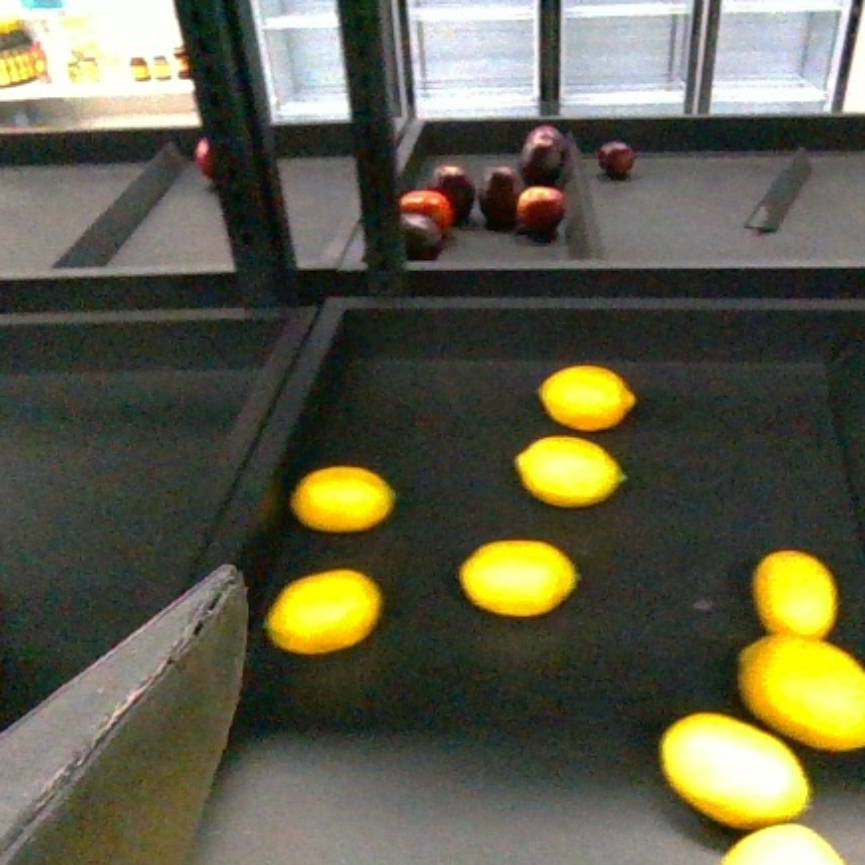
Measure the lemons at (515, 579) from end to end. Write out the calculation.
Actual size ≈ 9.2 cm
Edges: (460, 579), (577, 579)
Size in pixels = 577 - 460 = 117 px
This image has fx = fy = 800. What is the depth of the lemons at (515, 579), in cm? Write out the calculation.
Depth = focal length * actual size / size in pixels = 800 * 9.2 / 117 = 62.9 cm
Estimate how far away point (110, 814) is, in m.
0.07
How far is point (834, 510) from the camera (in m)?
0.73
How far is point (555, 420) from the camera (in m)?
0.83
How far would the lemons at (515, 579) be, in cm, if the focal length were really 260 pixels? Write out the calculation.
Depth = focal length * actual size / size in pixels = 260 * 9.2 / 117 = 20.4 cm
